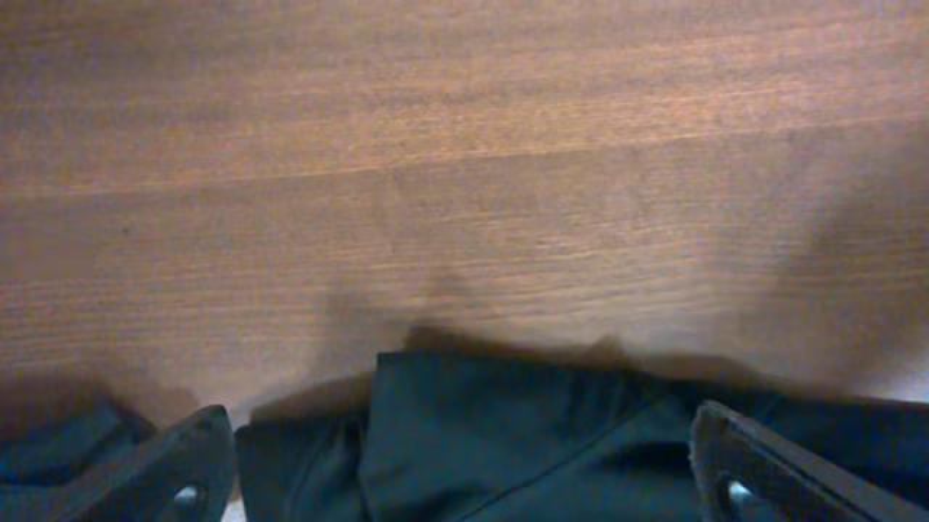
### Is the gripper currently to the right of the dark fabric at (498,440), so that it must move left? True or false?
false

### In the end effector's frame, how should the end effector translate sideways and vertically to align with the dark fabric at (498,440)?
0.7 inches right, then 5.0 inches down

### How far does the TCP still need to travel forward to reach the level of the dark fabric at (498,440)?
approx. 4.5 inches

